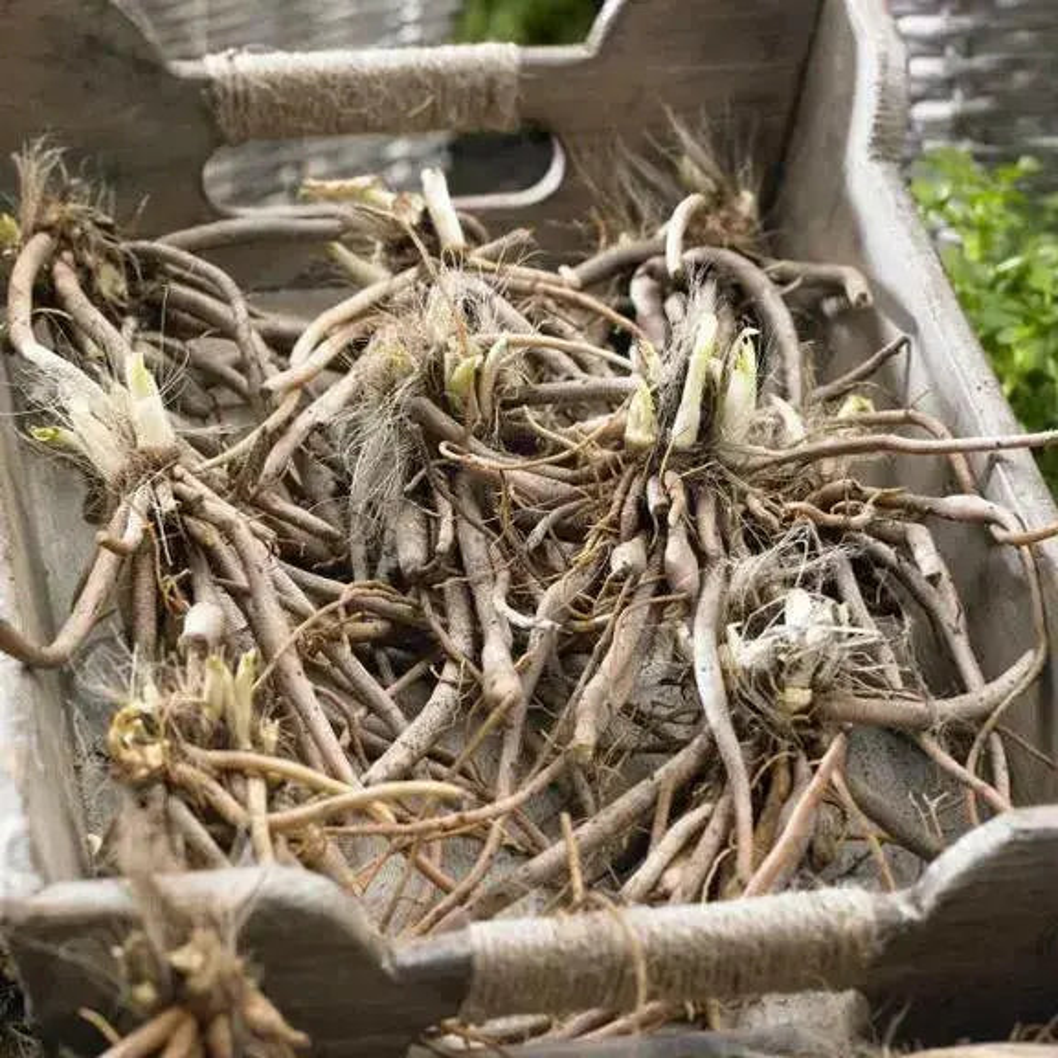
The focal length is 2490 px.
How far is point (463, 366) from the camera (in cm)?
92.6
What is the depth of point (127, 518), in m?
0.881
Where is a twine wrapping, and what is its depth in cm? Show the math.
Pixel: (675, 952)
Edges: (472, 974), (880, 930)
Apparent span = sqrt((880 - 472)^2 + (974 - 930)^2) = 410 px
Physical span ≈ 12.5 cm
Distance from the camera = focal length * physical span / apparent span = 2490 * 12.5 / 410 = 75.9 cm
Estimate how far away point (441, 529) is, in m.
0.928
